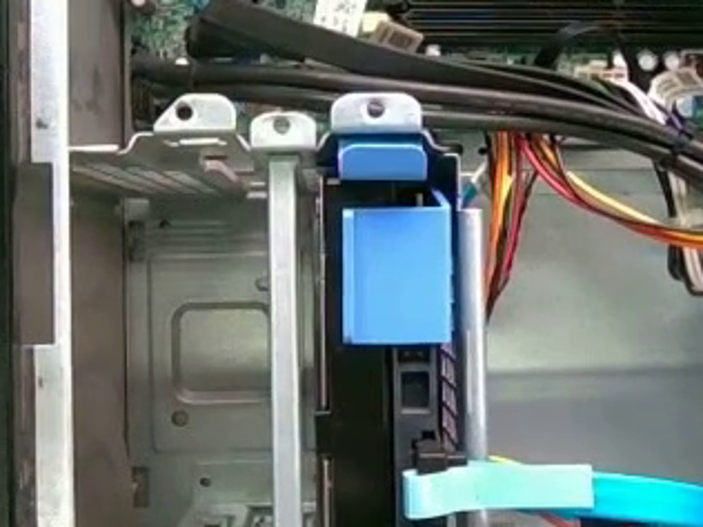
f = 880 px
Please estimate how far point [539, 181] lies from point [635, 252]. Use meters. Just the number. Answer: 0.046
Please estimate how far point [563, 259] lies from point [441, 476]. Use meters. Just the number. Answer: 0.183
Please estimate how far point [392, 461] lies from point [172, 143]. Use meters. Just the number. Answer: 0.077
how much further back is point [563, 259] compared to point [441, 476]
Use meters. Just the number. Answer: 0.167
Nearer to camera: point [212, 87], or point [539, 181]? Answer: point [212, 87]
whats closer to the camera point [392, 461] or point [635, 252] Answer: point [392, 461]
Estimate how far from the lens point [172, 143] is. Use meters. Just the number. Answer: 0.179
